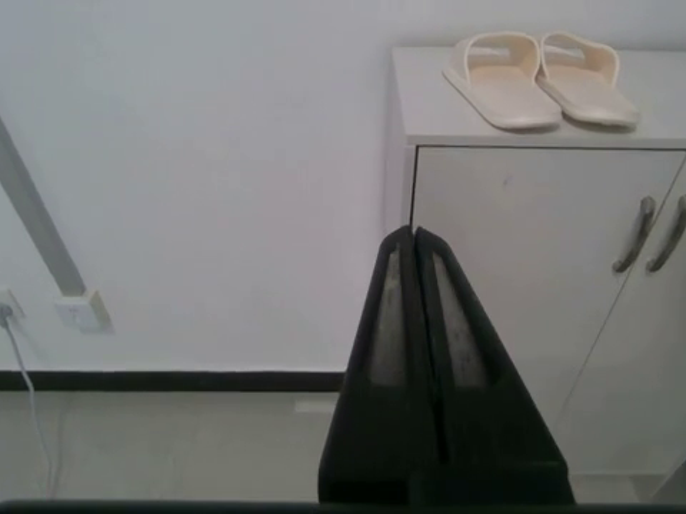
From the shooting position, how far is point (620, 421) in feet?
1.876

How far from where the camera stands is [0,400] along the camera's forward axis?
88.2 centimetres

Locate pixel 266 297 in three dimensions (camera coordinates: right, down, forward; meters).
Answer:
(-0.122, 0.065, 0.751)

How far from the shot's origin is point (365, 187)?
0.626m

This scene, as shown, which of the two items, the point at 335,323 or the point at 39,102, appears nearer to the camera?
the point at 39,102

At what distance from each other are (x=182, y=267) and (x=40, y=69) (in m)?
0.301

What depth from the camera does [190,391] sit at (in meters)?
0.890

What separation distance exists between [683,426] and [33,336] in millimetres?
1002

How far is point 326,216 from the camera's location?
0.656 m

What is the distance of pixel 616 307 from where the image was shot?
44.0cm

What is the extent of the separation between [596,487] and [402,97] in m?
0.749

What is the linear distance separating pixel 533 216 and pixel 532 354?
0.184 meters

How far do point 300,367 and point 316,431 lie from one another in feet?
0.385

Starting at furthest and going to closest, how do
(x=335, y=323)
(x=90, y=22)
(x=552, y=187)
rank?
1. (x=335, y=323)
2. (x=90, y=22)
3. (x=552, y=187)

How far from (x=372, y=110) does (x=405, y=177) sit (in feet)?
0.811

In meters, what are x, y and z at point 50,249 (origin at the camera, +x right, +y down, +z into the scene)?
(-0.414, -0.011, 0.685)

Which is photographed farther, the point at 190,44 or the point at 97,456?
the point at 97,456

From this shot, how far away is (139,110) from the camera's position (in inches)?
22.56

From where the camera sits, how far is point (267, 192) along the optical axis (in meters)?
0.636

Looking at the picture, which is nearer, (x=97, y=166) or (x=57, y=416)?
(x=97, y=166)

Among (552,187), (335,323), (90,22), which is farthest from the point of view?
(335,323)

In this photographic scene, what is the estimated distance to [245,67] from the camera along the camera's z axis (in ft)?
1.786

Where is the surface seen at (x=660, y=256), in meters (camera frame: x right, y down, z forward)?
(0.280, -0.001, 0.391)
